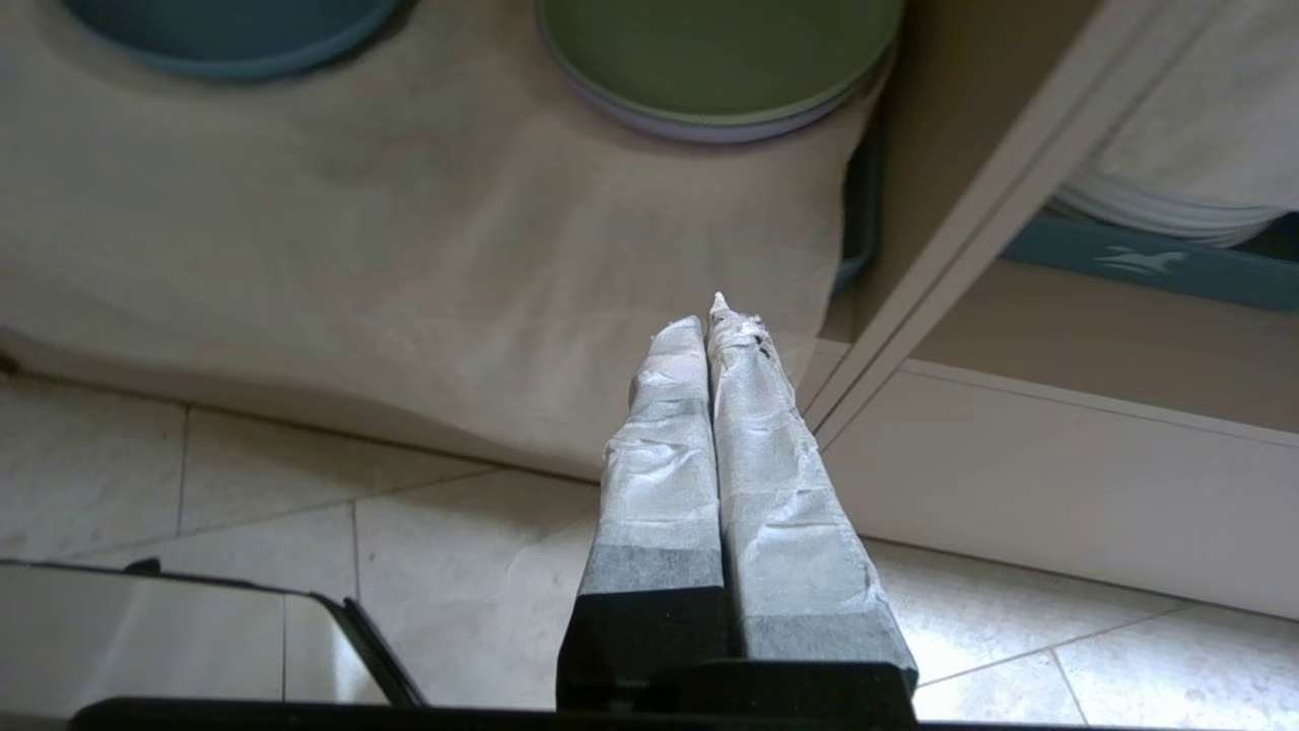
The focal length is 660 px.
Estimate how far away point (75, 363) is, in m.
0.671
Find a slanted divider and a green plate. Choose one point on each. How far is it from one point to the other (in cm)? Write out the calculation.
Slanted divider: pixel (974, 235), depth ~ 29.1 cm
Green plate: pixel (710, 50), depth ~ 37.3 cm
Difference across the image ~ 16.5 cm
Depth difference = 37.3 - 29.1 = 8.2 cm
Straight-line distance = sqrt(difference across the image**2 + depth difference**2) = sqrt(16.5**2 + 8.2**2) = 18.4 cm
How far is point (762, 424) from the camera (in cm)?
10.0
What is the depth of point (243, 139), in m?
0.352
